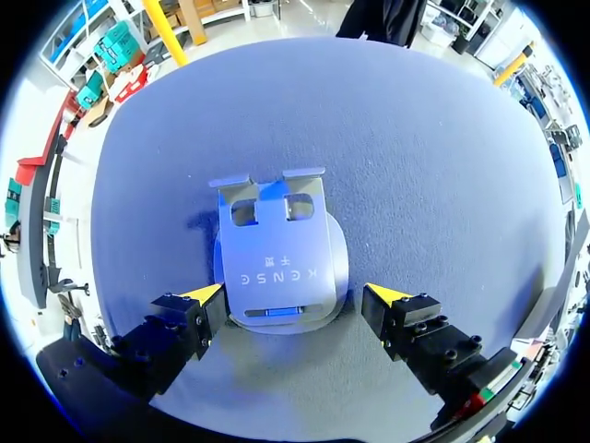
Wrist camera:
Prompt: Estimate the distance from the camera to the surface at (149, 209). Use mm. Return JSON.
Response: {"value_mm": 118}

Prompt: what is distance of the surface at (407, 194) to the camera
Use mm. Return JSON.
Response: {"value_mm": 122}

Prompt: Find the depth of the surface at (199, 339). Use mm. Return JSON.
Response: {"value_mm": 67}

